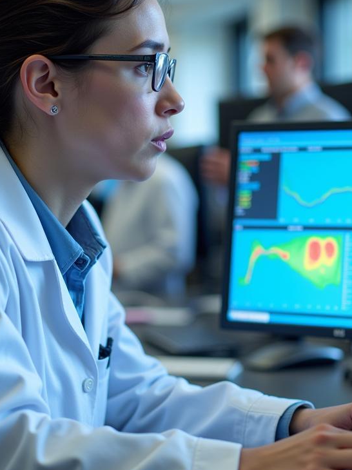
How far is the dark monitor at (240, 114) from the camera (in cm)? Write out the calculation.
Edge pixels: (263, 97), (222, 148)
Physical size: about 19.6 cm
Size in the image = sqrt((263 - 222)^2 + (148 - 97)^2) = 65 px
Focal length: about 810 px
Depth = focal length * physical size / size in the image = 810 * 19.6 / 65 = 244.2 cm
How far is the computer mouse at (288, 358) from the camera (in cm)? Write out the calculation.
Edge pixels: (245, 361), (342, 350)
Physical size: about 19.7 cm
Size in the image = sqrt((342 - 245)^2 + (361 - 350)^2) = 98 px
Depth = focal length * physical size / size in the image = 810 * 19.7 / 98 = 162.8 cm
